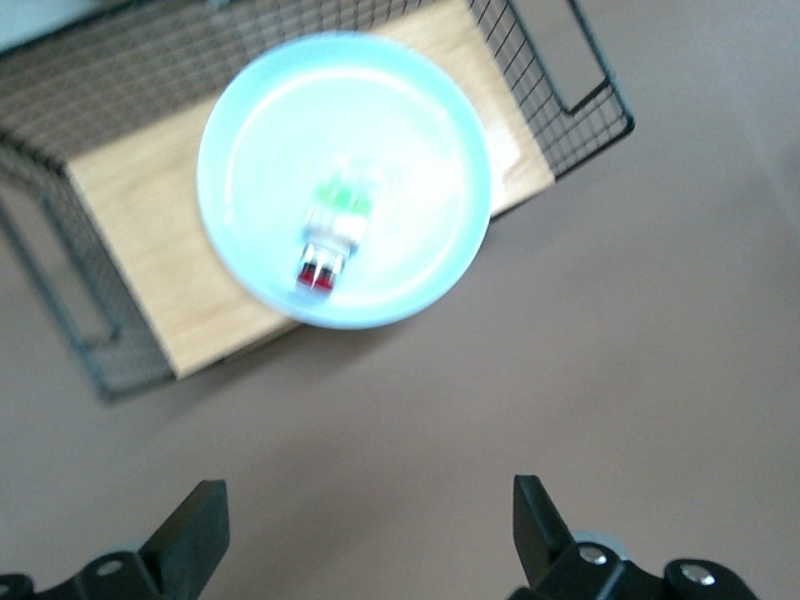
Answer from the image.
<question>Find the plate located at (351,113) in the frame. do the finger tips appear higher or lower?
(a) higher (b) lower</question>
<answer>b</answer>
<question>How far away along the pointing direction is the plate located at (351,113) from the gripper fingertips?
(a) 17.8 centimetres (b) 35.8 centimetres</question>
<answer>a</answer>
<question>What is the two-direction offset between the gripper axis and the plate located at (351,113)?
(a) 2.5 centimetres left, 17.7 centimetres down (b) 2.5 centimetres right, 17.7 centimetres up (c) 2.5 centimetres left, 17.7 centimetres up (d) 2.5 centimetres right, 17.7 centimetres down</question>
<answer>c</answer>
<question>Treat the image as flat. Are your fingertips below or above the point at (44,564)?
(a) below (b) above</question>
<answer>b</answer>
